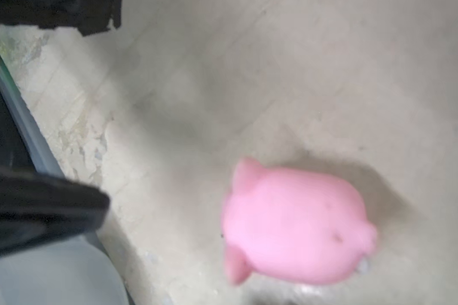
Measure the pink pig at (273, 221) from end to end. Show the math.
Actual size: about 4.0 cm
Edges: (221, 221), (368, 221)
Size in the image = 368 - 221 = 147 px
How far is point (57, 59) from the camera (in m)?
0.189
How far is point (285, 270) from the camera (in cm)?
7.5
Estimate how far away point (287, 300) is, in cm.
9.8
